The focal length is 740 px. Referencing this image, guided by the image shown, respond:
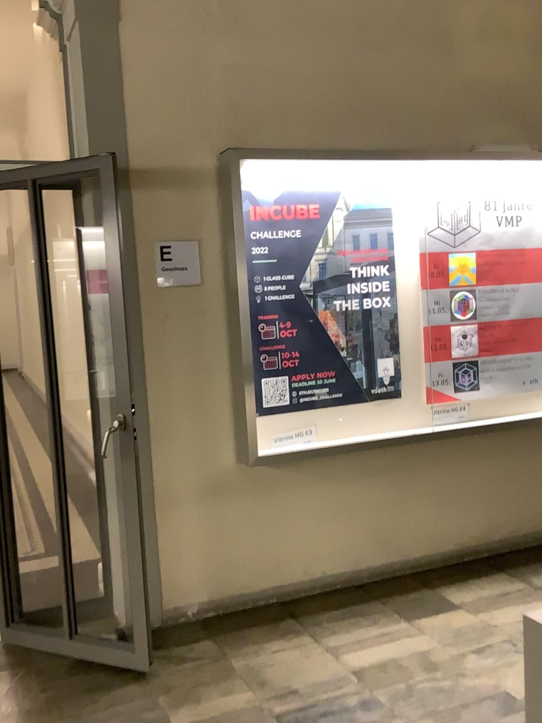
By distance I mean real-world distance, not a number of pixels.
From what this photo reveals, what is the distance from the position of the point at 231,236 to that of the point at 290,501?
1360 millimetres

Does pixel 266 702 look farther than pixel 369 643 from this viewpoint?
No

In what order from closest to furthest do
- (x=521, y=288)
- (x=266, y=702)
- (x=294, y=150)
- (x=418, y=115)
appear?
1. (x=266, y=702)
2. (x=294, y=150)
3. (x=418, y=115)
4. (x=521, y=288)

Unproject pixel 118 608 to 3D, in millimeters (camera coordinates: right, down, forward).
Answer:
(-677, 1096, 3260)

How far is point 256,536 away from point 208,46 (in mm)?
2368

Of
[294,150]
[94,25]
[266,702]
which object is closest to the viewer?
[266,702]

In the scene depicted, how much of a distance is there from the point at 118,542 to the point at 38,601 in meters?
0.65

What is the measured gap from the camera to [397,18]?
3786mm

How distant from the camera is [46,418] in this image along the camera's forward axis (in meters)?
3.34

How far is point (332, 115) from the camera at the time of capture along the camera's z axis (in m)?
3.69

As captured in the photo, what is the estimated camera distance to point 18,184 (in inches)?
123

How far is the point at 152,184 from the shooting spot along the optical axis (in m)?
3.37

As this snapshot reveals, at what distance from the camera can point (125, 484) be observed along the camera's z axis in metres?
2.97

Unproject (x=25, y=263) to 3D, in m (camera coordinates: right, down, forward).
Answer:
(-1.16, -0.46, 3.44)

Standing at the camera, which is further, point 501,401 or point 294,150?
point 501,401

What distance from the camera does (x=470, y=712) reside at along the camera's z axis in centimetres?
266

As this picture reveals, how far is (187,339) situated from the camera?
349 cm

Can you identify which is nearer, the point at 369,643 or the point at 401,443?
the point at 369,643

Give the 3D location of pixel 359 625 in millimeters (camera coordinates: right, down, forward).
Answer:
(410, 1223, 3414)

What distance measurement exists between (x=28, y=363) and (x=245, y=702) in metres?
1.80

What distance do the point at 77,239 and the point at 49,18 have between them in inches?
47.5

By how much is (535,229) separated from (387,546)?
6.41 feet

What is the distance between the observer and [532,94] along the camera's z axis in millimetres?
4132
